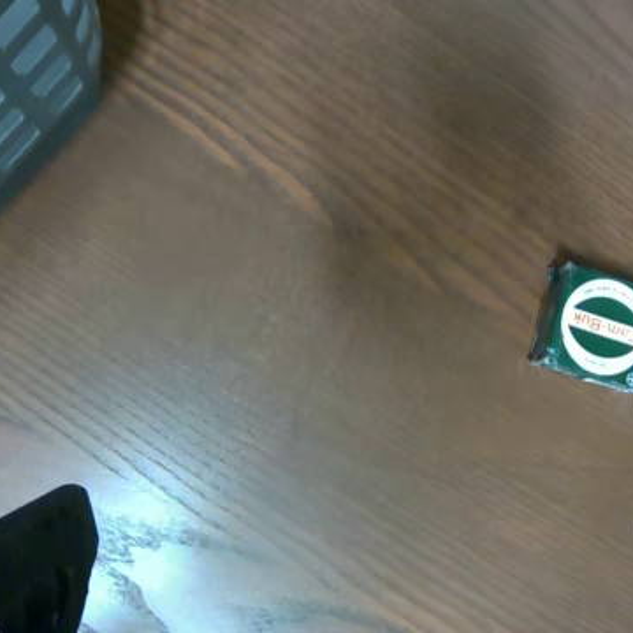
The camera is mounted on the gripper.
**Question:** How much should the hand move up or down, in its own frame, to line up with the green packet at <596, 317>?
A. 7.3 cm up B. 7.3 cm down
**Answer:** B

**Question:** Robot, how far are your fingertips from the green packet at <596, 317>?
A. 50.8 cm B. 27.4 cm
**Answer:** B

